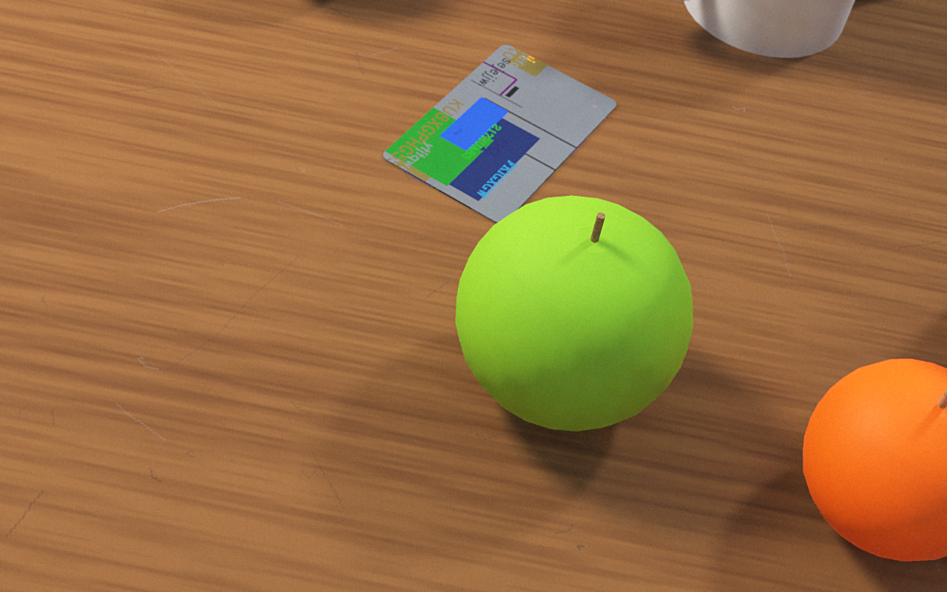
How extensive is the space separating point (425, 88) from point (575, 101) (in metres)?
0.059

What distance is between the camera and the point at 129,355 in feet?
1.426

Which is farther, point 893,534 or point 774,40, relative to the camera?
point 774,40

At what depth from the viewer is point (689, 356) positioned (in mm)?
463

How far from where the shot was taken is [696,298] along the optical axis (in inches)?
18.91

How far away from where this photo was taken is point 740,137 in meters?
0.538

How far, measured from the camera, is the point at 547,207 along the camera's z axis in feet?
1.351

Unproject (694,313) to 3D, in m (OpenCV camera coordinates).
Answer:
(0.076, 0.006, 0.476)

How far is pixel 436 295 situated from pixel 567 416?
0.082m

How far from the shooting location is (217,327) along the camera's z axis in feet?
1.464

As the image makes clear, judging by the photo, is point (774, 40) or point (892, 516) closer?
point (892, 516)

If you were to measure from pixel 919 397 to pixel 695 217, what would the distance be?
0.136 metres

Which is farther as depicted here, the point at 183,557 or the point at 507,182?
the point at 507,182

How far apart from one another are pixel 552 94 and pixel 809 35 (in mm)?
114

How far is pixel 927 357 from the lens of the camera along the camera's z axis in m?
0.476

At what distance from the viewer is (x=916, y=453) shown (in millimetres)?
383

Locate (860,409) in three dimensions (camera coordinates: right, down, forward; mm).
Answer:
(111, 33, 395)

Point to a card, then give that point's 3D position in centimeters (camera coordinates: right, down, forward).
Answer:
(500, 132), at (1.0, -6.2, 52.1)
